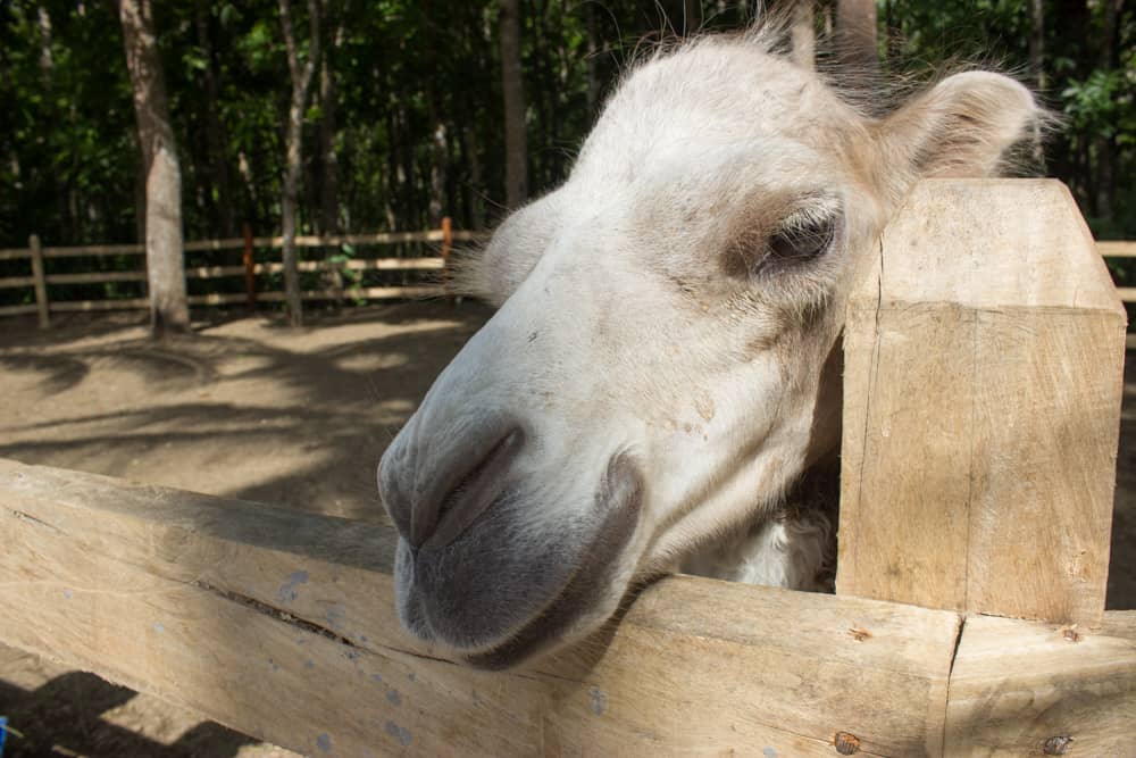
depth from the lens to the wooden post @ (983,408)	703 millimeters
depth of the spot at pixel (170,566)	924 millimeters
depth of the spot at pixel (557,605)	772 millimeters
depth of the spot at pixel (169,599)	925 millimeters
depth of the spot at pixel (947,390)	712 millimeters
